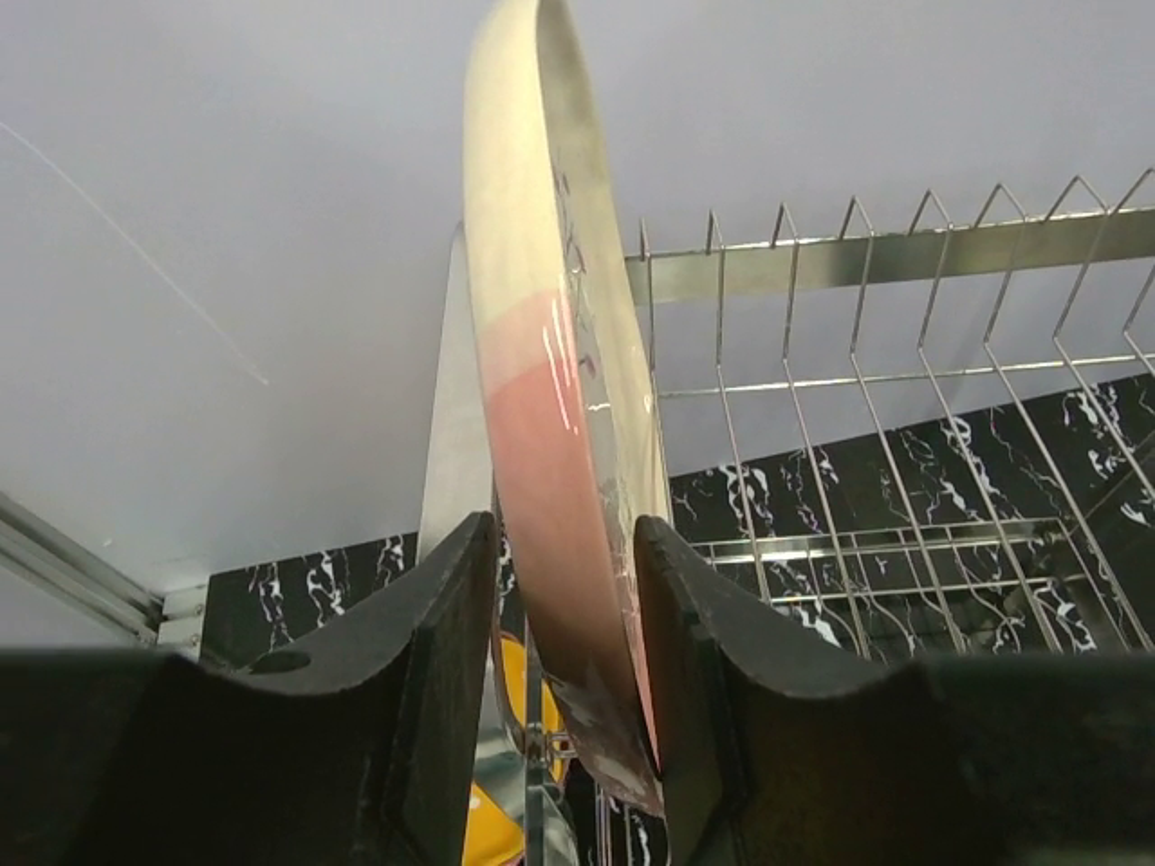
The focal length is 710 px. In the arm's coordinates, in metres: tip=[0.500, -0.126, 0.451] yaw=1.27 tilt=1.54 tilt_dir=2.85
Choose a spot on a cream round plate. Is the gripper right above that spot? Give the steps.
Cream round plate: at (571, 415)
Where the gripper would land: (571, 530)
Gap right in the picture ≈ 0.006 m
Gap up in the picture ≈ -0.012 m (measured parallel to the ground, though from here the point appears above the landing spot)
Picture right, in the arm's axes = (cos(yaw), sin(yaw)) = (cos(1.27), sin(1.27)) = (0.296, 0.955)
Picture up, in the arm's axes = (-sin(yaw), cos(yaw)) = (-0.955, 0.296)
Move = gap right · picture right + gap up · picture up = 0.006 · (0.296, 0.955) + (-0.012) · (-0.955, 0.296) = (0.013, 0.002) m
Target = tip + move = (0.500, -0.126) + (0.013, 0.002) = (0.513, -0.124) m
Length of the move = √(0.013² + 0.002²) = 0.013 m
Lined up (within 0.02 m)? 0.013 < 0.02, so yes
